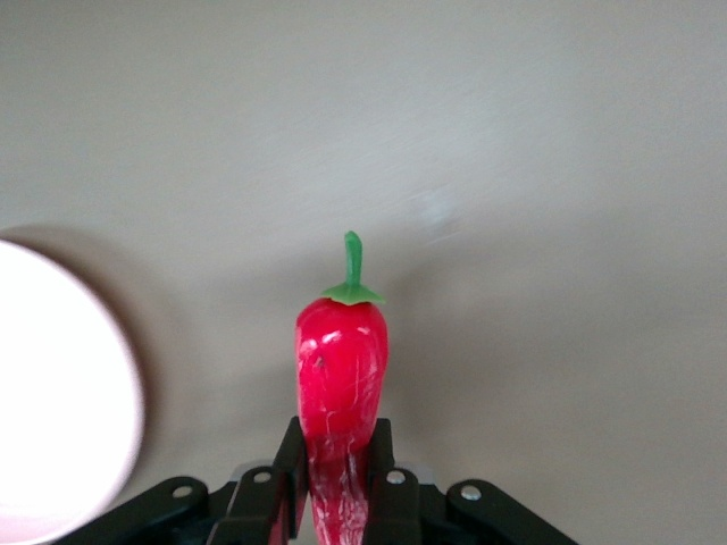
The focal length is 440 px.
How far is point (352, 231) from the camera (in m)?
0.264
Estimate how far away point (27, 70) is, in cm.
26.2
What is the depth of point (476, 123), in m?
0.251
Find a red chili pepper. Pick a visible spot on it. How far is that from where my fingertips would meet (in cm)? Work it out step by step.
Where the fingertips would meet: at (339, 443), depth ~ 16.4 cm
Red chili pepper: at (339, 386), depth ~ 13.1 cm
Forward = object depth - fingertip depth = 13.1 - 16.4 = -3.3 cm
Right of the fingertips ~ 0.2 cm
Down from the fingertips ~ -3.0 cm
Distance = sqrt(forward**2 + right**2 + down**2) = sqrt((-3.3)**2 + 0.2**2 + (-3.0)**2) = 4.5 cm
